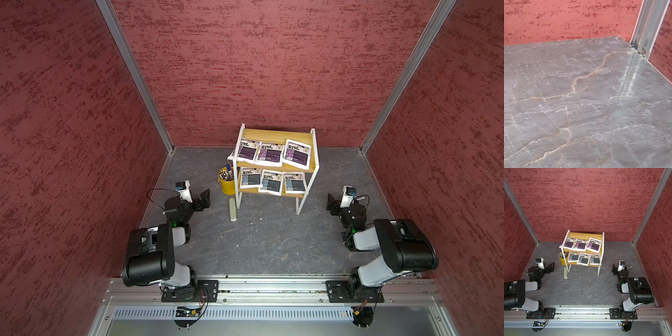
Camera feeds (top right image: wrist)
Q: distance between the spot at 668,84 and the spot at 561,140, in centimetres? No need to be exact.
20 centimetres
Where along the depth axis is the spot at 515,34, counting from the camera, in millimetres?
445 millimetres
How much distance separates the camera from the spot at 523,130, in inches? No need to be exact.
9 inches
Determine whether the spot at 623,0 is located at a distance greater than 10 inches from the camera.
yes
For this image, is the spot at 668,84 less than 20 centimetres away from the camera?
no
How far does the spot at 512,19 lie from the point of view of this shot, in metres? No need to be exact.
0.43 metres
